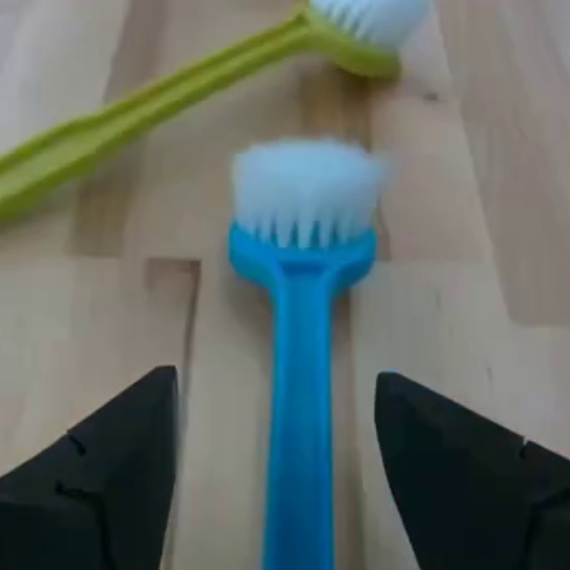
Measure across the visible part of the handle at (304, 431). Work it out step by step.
Actual size ≈ 1.3 cm
Endpoints: (271, 431), (331, 431)
Size in the image = 331 - 271 = 60 px
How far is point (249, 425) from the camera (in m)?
0.14
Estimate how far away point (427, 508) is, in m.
0.08
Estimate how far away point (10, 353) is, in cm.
15.4
